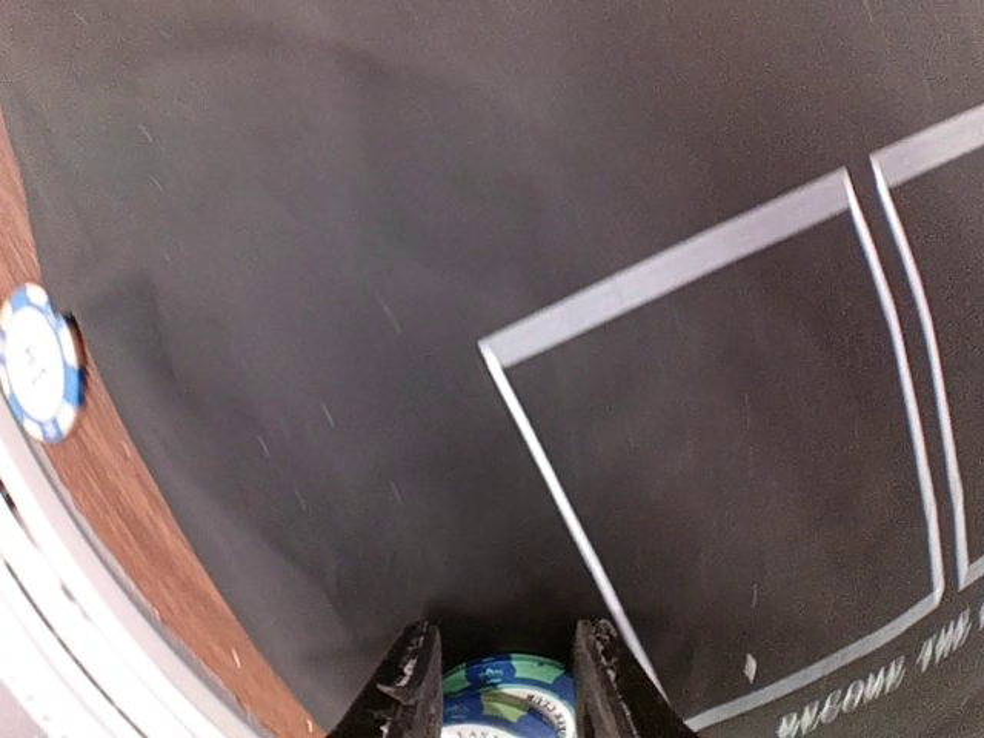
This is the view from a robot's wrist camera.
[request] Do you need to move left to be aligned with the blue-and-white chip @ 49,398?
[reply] Yes
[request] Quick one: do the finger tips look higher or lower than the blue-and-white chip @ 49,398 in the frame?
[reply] In the frame, the finger tips appear lower than the blue-and-white chip @ 49,398.
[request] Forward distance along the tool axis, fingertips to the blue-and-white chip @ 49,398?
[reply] The blue-and-white chip @ 49,398: 24 mm.
